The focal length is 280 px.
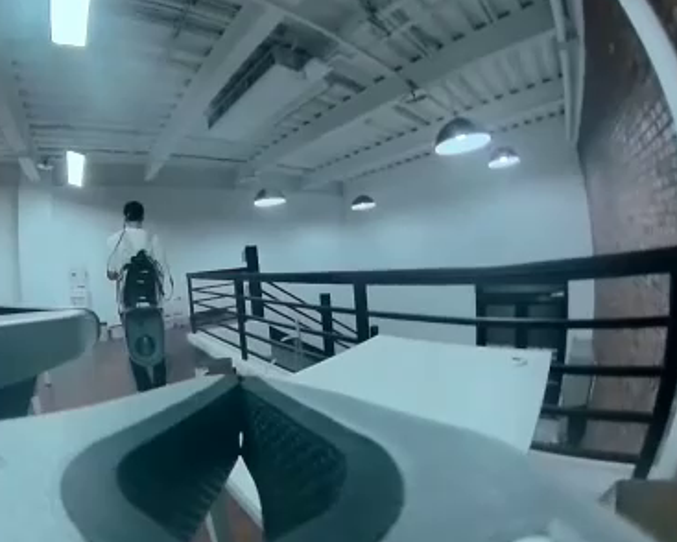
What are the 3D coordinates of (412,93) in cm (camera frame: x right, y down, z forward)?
(79.8, -164.5, 244.9)

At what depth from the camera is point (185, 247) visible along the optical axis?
431.6 cm

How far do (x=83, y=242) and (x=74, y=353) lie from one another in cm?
473.8

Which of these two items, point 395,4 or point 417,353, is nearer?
point 417,353

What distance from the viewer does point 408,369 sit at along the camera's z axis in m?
0.85

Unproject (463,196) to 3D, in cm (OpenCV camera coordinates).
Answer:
(265.1, -146.3, 581.4)

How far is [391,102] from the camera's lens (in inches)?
118.00

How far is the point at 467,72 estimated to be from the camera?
306.4 centimetres

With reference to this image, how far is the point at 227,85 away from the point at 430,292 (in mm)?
5664

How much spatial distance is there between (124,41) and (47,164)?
1.93 metres

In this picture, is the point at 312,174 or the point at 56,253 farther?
the point at 312,174

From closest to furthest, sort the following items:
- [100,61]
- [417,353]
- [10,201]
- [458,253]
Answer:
[417,353]
[100,61]
[10,201]
[458,253]

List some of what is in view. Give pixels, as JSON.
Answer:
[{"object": "person", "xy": [137, 260]}]

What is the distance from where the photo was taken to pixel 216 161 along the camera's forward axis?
4.38m

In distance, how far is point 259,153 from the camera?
4491mm

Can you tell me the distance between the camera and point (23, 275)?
235.1 centimetres

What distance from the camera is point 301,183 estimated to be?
6.20 metres

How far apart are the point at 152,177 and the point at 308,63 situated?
11.203 feet
